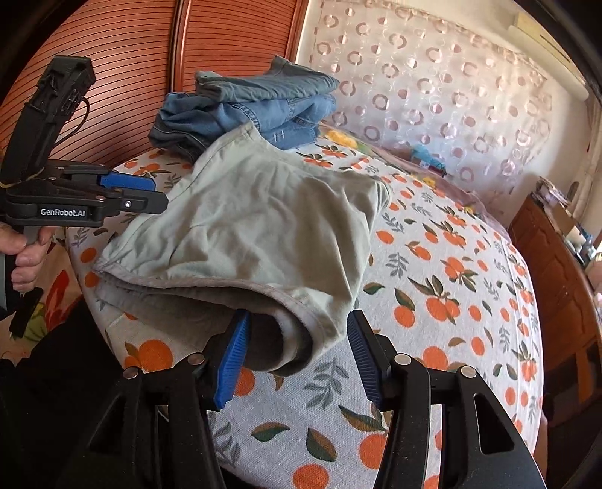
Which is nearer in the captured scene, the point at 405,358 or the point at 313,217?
the point at 405,358

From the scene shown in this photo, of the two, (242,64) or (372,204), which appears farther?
(242,64)

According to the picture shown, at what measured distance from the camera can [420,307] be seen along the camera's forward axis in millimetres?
172

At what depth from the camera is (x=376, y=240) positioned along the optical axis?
222mm

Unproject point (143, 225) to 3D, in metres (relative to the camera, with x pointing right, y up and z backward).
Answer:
(-0.131, 0.024, -0.163)

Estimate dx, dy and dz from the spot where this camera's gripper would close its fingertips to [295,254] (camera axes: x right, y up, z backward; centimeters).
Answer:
(-0.3, 3.7, -4.5)

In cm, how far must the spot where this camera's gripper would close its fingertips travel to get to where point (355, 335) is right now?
3.7

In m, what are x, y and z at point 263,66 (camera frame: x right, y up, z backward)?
(-0.175, 0.944, -0.872)

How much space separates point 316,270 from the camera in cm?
16.3

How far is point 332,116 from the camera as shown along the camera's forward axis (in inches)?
73.58

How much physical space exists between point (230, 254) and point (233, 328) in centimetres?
8.0

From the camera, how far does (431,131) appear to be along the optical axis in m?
1.524

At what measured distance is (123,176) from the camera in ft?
0.463

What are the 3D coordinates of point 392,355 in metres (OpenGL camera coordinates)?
(0.036, -0.039, -0.079)

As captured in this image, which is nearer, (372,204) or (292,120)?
(372,204)

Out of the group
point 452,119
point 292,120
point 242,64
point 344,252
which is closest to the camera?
point 344,252

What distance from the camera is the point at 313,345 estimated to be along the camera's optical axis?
116 millimetres

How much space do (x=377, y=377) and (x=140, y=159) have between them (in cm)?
38.0

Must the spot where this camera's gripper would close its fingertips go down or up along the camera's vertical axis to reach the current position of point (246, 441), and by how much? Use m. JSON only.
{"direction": "down", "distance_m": 0.060}

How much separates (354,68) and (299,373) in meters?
2.220

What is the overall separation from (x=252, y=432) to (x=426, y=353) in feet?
0.425

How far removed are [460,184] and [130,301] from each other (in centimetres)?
221.7

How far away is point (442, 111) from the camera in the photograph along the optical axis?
1372 millimetres

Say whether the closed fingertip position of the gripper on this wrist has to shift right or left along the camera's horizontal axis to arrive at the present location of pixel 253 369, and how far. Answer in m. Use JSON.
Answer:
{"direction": "left", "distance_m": 0.026}

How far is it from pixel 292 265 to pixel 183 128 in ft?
0.783

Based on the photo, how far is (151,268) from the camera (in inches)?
5.73

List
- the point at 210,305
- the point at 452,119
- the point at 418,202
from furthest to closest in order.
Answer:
the point at 452,119 → the point at 418,202 → the point at 210,305
